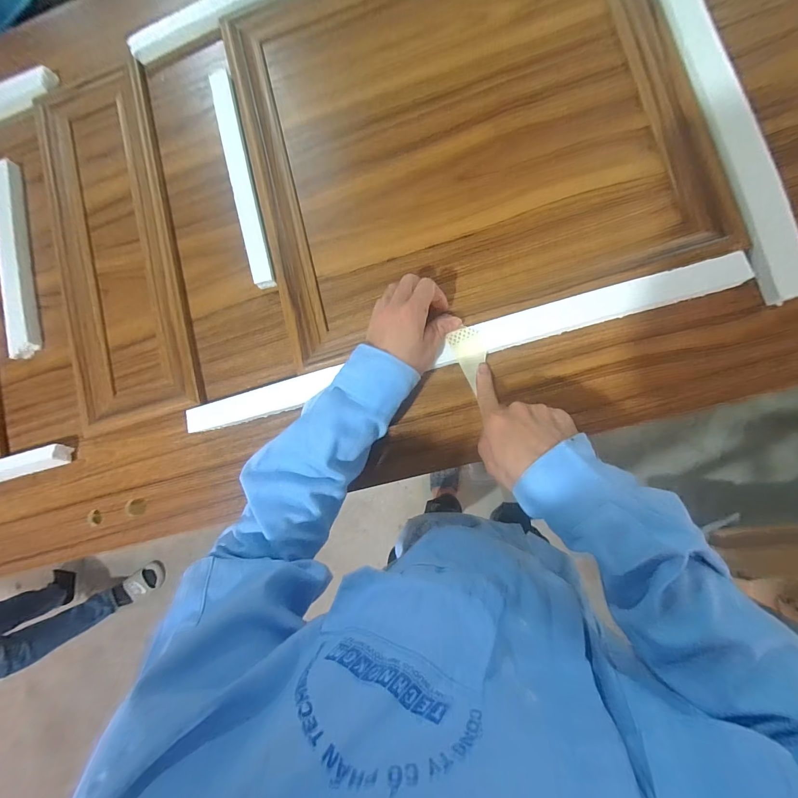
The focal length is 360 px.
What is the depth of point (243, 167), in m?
0.460
